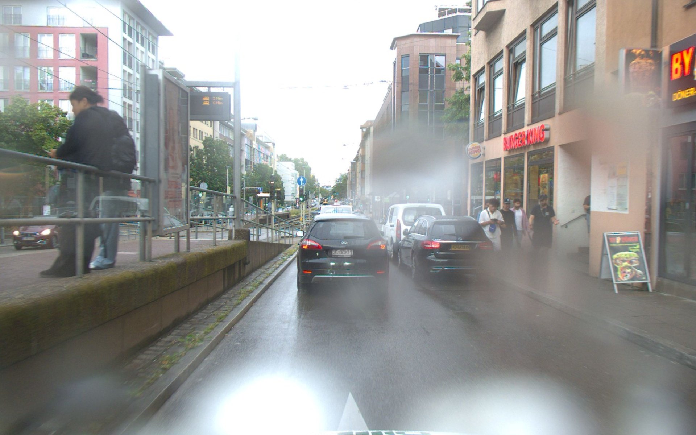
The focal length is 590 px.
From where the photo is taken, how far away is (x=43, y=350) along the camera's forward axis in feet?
12.4

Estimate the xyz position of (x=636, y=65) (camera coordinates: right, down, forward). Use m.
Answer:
(4.78, -2.41, 9.92)

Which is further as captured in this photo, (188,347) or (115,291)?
(188,347)

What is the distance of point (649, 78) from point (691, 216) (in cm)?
233

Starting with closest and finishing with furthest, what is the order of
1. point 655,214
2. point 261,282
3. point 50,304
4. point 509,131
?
1. point 50,304
2. point 655,214
3. point 261,282
4. point 509,131

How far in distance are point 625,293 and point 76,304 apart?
29.3 ft

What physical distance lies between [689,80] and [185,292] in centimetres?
814

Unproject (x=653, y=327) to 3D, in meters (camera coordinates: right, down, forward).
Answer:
(3.78, 1.36, 7.39)

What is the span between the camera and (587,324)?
8.41 m

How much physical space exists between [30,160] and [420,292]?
955 centimetres

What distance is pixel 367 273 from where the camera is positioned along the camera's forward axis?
34.8 feet

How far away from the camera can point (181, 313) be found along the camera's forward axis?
7.38 metres

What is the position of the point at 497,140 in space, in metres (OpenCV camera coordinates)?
(5.12, -2.49, 20.77)

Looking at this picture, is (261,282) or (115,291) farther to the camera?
(261,282)

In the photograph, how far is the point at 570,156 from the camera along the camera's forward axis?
14.9 meters

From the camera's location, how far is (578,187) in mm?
14959

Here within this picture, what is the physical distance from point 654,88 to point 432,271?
543cm

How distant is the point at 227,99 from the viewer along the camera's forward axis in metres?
12.2

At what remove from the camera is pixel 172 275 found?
21.4ft

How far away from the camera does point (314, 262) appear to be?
34.5ft

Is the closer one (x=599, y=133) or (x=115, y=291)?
(x=115, y=291)

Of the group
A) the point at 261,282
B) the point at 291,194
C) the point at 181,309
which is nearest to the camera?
the point at 181,309

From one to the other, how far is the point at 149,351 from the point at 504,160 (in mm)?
16029
